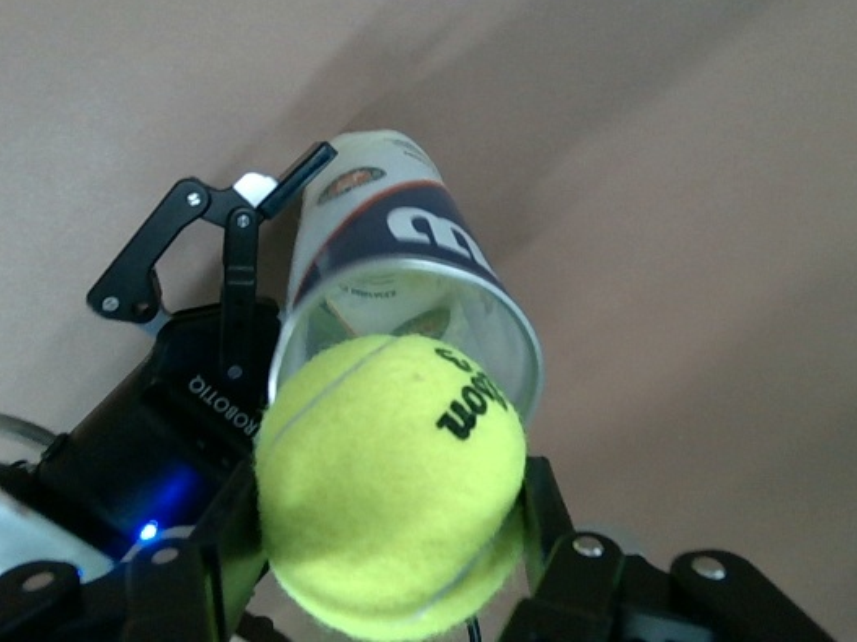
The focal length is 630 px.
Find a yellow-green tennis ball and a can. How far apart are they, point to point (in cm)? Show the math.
Yellow-green tennis ball: at (389, 459), depth ≈ 12.9 cm
Can: at (389, 260), depth ≈ 16.7 cm
Gap in the image plane ≈ 4.0 cm
Depth gap = 16.7 - 12.9 = 3.8 cm
Straight-line distance = √(gap in the image plane² + depth gap²) = √(4.0² + 3.8²) = 5.5 cm
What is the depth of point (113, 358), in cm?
39.4
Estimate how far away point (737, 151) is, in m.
0.372
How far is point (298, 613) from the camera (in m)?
0.493
